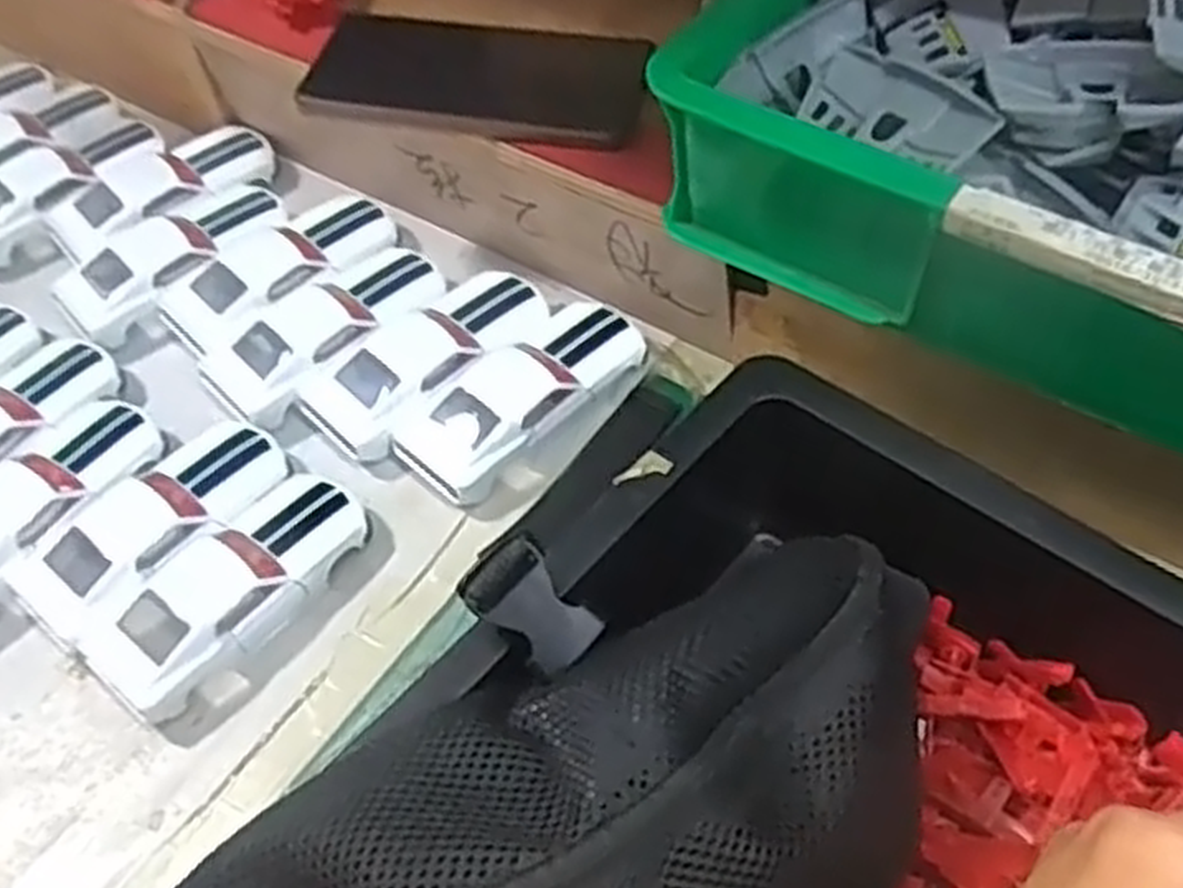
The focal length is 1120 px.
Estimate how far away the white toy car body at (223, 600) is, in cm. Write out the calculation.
Endpoints: (107, 689), (344, 488)
Real size ≈ 13.6 cm
Size in the image = sqrt((344 - 107)^2 + (689 - 488)^2) = 311 px
Depth = focal length * real size / size in the image = 1120 * 13.6 / 311 = 49.0 cm
